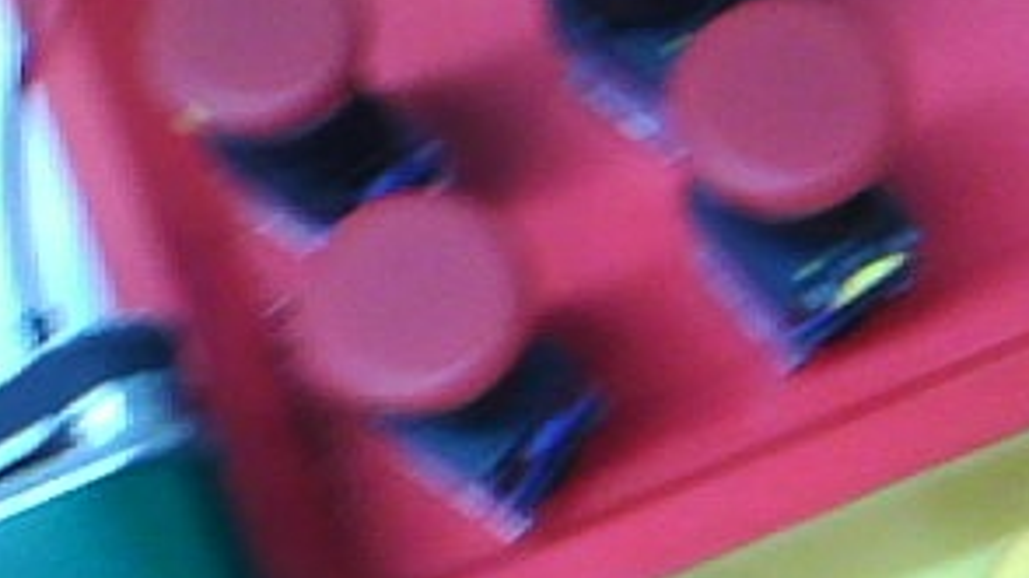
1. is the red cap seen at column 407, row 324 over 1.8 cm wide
yes
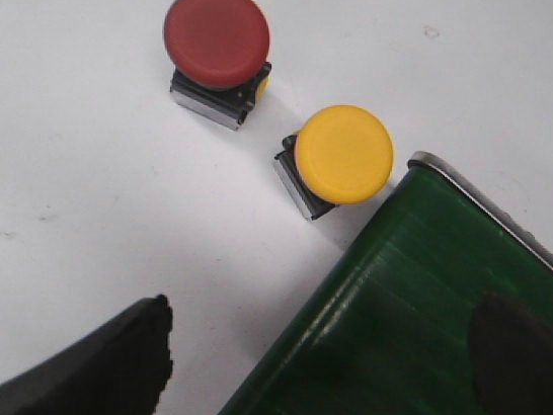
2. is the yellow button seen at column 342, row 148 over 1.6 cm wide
yes
